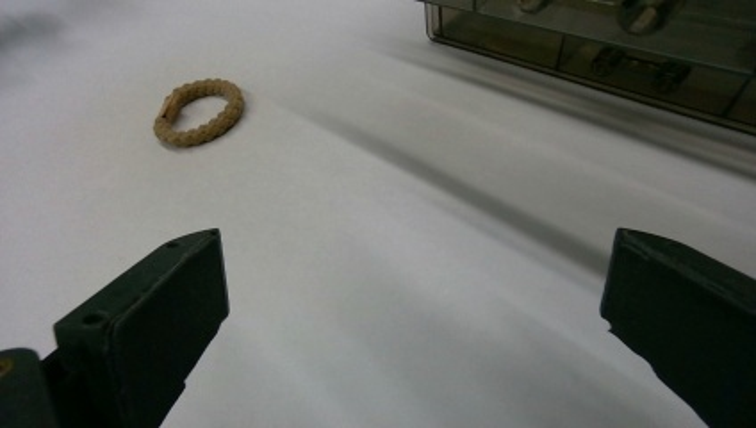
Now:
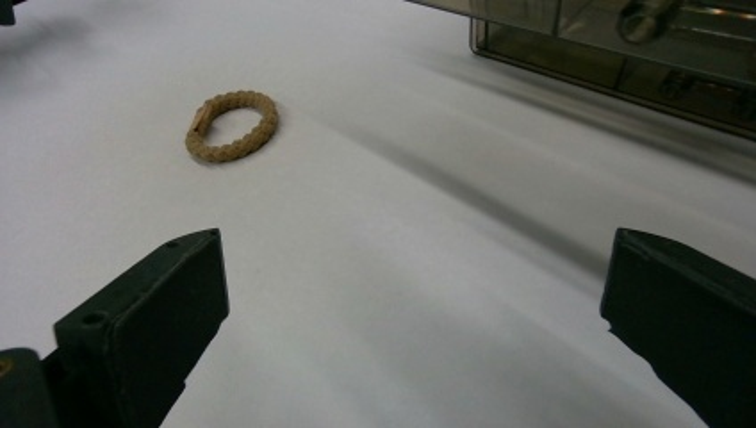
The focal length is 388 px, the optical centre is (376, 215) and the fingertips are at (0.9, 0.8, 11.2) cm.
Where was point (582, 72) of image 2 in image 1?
[527, 54]
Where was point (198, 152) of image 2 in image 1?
[166, 137]
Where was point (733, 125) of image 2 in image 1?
[655, 98]
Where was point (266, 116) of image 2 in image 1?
[231, 102]
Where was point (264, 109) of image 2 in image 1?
[230, 96]
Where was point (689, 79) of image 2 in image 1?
[617, 56]
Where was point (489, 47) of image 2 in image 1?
[444, 33]
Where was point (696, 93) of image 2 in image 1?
[622, 70]
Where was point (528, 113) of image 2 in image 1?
[479, 94]
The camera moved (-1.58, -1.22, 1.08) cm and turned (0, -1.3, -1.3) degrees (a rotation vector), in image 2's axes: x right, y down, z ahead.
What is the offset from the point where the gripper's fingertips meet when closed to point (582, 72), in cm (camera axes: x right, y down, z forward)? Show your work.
In image 1: (527, 54)
Lens distortion: small
Corrected for the turn = (527, 54) rotated by (0, 1.3, 1.3) degrees = (541, 56)
Disparity in x = 541 − 582 = -41 px
Pixels from centre = 541 − 376 = 165 px
Depth = (focal length × move right − pixels from centre × move ahead) / disparity = (388 × (-1.58) − 165 × 1.08) / (-41) = (-613.04 − 178.2) / (-41) = -791.24 / (-41) = 19.3 cm
Right of the camera = (x − centre x) × depth / focal length = (582 − 376) × 19.3 / 388 = 10.2 cm
Down from the camera = (y − centre y) × depth / focal length = (72 − 215) × 19.3 / 388 = -7.1 cm
From the fingertips = (right, down, depth) − fingertips = (10.2, -7.1, 19.3) − (0.9, 0.8, 11.2) = (9.3, -7.9, 8.1) cm
Would closing now pinch that exact spot? no
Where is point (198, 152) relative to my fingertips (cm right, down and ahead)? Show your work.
In image 1: (166, 137)
Lens distortion: small
Corrected for the turn = (166, 137) rotated by (0, 1.3, 1.3) degrees = (179, 133)
Disparity in x = 179 − 198 = -19 px
Pixels from centre = 179 − 376 = -197 px
Depth = (focal length × move right − pixels from centre × move ahead) / disparity = (388 × (-1.58) − (-197) × 1.08) / (-19) = (-613.04 − (-212.76)) / (-19) = -400.28 / (-19) = 21.1 cm
Right of the camera = (x − centre x) × depth / focal length = (198 − 376) × 21.1 / 388 = -9.7 cm
Down from the camera = (y − centre y) × depth / focal length = (152 − 215) × 21.1 / 388 = -3.4 cm
From the fingertips = (right, down, depth) − fingertips = (-9.7, -3.4, 21.1) − (0.9, 0.8, 11.2) = (-10.6, -4.2, 9.9) cm
Would closing now pinch that exact spot? no
